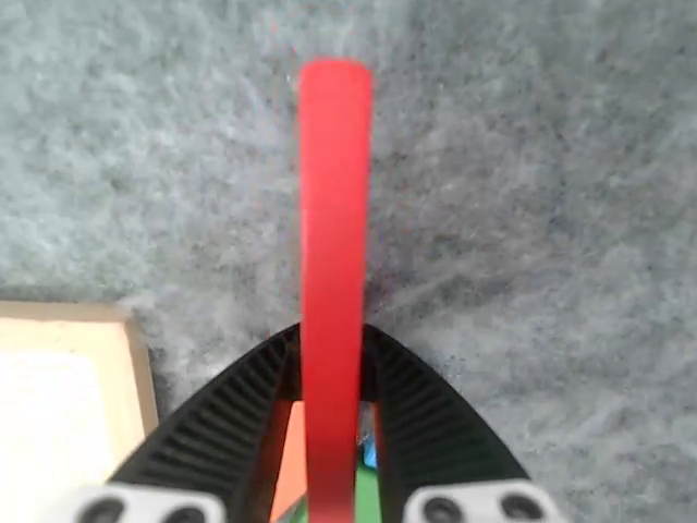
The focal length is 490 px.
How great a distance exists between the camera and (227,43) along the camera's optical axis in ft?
0.335

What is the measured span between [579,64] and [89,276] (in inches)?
4.82

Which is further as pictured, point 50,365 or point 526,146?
point 50,365

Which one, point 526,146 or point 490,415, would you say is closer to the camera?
point 526,146

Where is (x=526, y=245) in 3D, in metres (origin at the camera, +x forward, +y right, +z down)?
(0.117, 0.040, -0.004)

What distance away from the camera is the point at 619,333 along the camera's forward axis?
0.410 feet

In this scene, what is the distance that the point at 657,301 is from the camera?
0.121 m

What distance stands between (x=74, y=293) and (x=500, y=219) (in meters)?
0.107

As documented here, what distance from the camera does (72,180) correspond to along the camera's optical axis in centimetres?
11.4

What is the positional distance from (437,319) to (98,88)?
9.4 cm

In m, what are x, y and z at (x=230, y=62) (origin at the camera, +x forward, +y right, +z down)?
(0.103, -0.027, -0.042)

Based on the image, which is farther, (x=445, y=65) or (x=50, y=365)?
(x=50, y=365)

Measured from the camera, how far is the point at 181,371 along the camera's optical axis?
5.20 inches

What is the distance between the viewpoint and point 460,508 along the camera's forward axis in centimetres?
7.3

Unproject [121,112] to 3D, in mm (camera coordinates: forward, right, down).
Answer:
(108, -52, -33)

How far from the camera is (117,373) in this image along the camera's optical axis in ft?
0.408

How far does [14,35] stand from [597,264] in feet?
0.456

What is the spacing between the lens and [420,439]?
0.089 m

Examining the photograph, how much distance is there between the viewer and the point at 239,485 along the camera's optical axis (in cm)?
7.9

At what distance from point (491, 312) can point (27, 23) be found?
0.122 meters

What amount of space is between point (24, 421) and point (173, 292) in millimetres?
64
